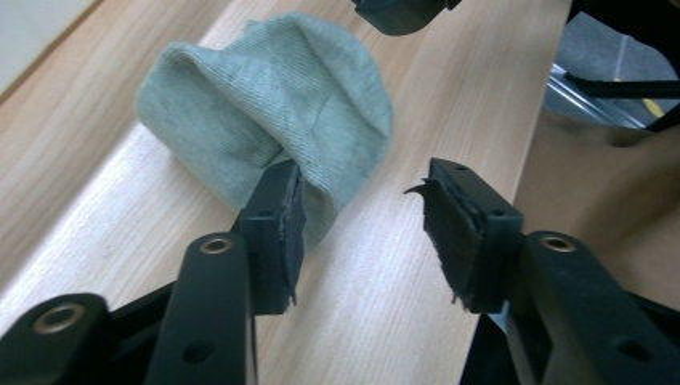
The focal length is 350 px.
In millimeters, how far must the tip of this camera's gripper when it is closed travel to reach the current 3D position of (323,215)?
20

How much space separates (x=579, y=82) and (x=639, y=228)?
1049mm

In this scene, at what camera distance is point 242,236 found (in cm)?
7.6

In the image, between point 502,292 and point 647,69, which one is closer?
point 502,292

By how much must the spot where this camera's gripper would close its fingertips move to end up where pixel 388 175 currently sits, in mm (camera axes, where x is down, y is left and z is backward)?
(-10, -14, -57)

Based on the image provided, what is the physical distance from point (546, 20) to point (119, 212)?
26.9cm

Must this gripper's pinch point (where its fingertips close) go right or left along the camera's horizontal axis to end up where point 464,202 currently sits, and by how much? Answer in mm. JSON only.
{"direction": "right", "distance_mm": 20}

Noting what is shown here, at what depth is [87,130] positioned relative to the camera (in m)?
0.14

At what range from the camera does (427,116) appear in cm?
18.3

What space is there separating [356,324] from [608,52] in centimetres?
140.3

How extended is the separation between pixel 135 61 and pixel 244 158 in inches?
3.22

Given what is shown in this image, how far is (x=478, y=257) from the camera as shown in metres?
0.08

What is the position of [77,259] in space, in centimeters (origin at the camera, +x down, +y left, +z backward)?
(2.4, 9.7, -12.8)

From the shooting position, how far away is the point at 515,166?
0.19m

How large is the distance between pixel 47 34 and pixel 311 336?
0.16 meters

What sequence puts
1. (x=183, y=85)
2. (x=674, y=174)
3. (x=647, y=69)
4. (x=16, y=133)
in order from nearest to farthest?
(x=183, y=85)
(x=16, y=133)
(x=674, y=174)
(x=647, y=69)

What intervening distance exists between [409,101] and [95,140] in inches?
5.69

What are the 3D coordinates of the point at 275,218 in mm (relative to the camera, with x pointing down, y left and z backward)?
(6, 14, -75)

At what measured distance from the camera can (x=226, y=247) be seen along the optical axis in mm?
72

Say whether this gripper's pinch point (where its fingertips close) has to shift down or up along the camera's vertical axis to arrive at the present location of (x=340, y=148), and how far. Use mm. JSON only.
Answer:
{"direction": "up", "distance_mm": 20}

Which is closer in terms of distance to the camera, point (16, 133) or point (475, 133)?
point (16, 133)

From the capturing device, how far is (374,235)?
16.0 cm

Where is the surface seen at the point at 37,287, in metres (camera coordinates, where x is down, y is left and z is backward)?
(0.034, 0.107, -0.122)

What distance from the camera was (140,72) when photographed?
151mm

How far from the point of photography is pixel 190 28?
0.531 feet

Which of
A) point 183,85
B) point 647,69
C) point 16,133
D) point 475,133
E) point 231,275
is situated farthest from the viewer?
point 647,69
